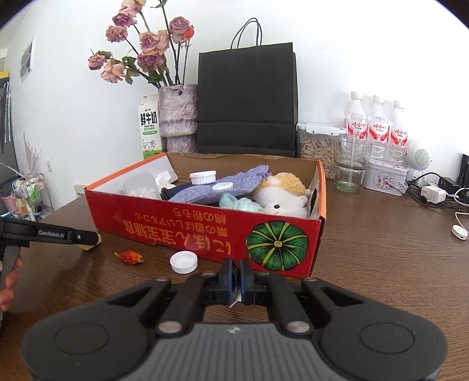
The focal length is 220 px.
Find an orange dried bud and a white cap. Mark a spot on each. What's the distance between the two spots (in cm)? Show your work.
Orange dried bud: at (130, 257), depth ≈ 23.1 cm
White cap: at (184, 261), depth ≈ 22.8 cm
Gap across the image ≈ 6.7 cm
Depth gap = 23.1 - 22.8 = 0.3 cm
Total distance = √(gap across the image² + depth gap²) = √(6.7² + 0.3²) = 6.7 cm
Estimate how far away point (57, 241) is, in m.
0.170
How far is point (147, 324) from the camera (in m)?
0.062
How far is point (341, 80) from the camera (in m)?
0.458
